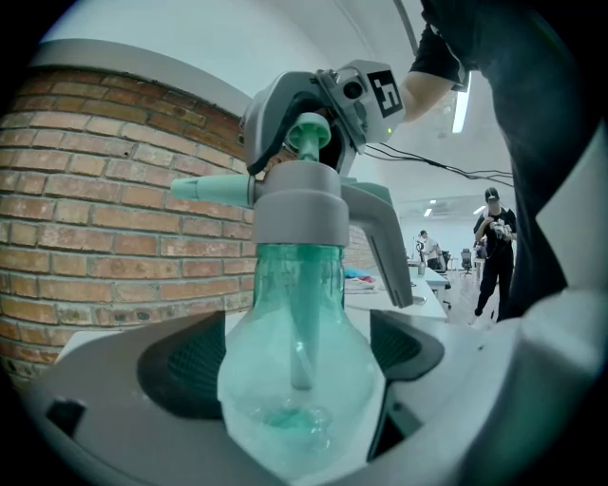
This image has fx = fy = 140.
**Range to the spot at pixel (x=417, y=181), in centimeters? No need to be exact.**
243 cm or so.

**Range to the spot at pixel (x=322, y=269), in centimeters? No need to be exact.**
9 cm or so.

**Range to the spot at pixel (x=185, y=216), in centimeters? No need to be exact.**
32 cm or so.

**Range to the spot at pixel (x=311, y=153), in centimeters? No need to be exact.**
9 cm or so.

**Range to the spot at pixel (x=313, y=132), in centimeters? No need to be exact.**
9 cm or so.

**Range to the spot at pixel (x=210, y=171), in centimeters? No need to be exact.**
37 cm or so.

